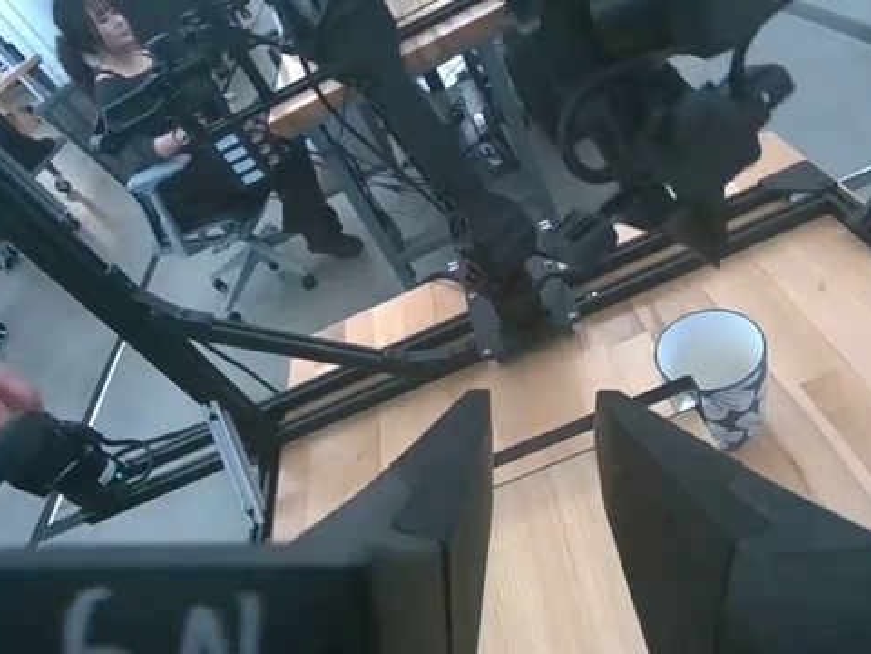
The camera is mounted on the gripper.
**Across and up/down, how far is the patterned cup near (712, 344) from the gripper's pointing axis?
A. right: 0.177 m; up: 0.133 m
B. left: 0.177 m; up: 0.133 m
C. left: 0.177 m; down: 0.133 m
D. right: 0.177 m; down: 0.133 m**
D

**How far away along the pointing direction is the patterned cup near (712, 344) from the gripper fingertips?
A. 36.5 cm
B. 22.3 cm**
A

